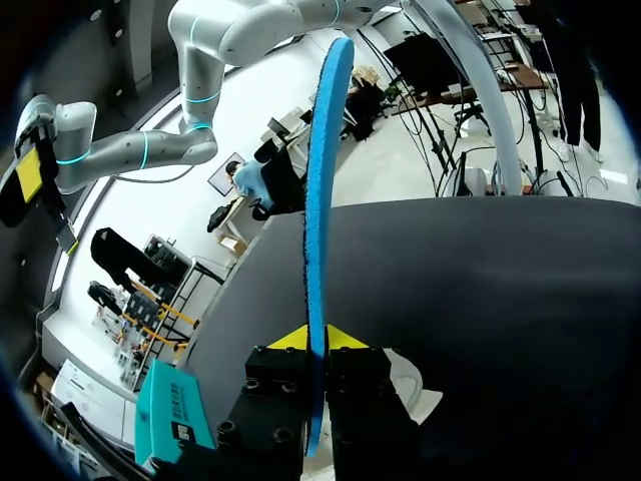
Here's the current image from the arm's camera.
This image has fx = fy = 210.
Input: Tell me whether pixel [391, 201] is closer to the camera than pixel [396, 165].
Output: Yes.
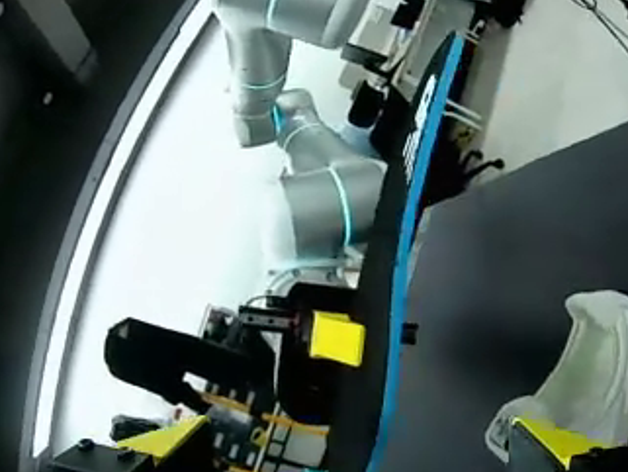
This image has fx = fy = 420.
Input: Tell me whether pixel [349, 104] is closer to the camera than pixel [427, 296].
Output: No.
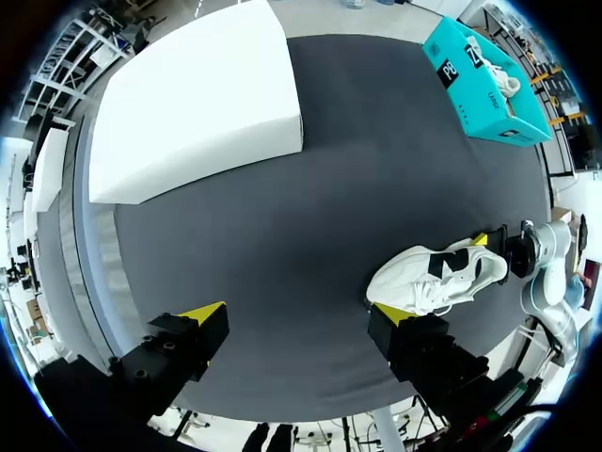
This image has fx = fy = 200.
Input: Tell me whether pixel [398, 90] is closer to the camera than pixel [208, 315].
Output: No.
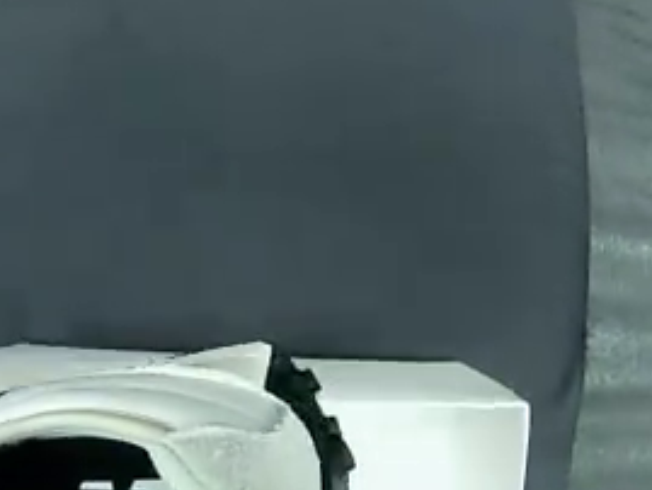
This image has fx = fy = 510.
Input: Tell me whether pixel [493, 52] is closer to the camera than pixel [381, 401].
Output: No.
